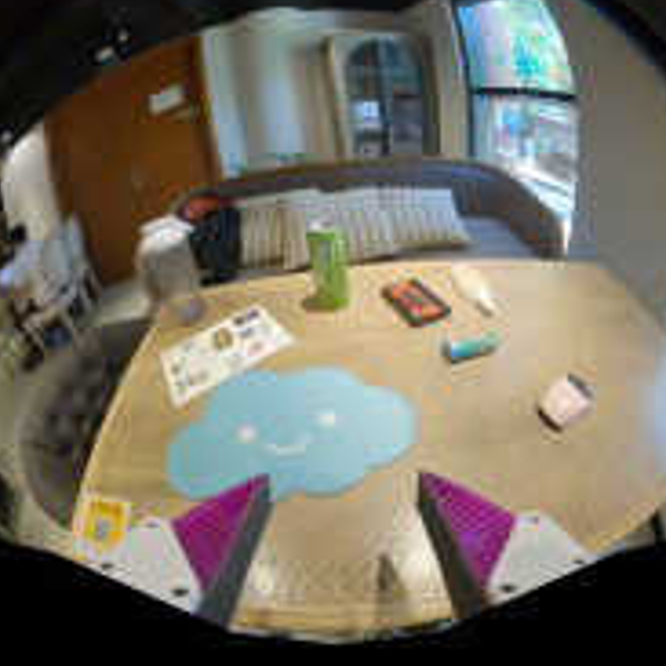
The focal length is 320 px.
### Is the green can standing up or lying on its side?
Standing upright

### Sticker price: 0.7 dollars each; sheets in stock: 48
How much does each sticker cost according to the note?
0.7 dollars

### Tell me how far into the scene the grey sofa at (387, 180) sits, measured from the camera. Answer in a sentence.
Relative to the camera, the grey sofa at (387, 180) sits at a depth of 56.0 inches.

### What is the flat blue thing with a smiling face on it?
It is a cloud-shaped mat with two eyes and a smile.

### What distance separates pixel (292, 569) from the camera? Answer in a sentence.
The distance between the lens and pixel (292, 569) is 9.5 inches.

### Give the depth of the printed sheet at (220, 351) relative to the camera. Answer in a sentence.
The range from the camera to the printed sheet at (220, 351) is 20.3 inches.

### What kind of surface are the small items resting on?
They are resting on a light wooden table with visible grain.

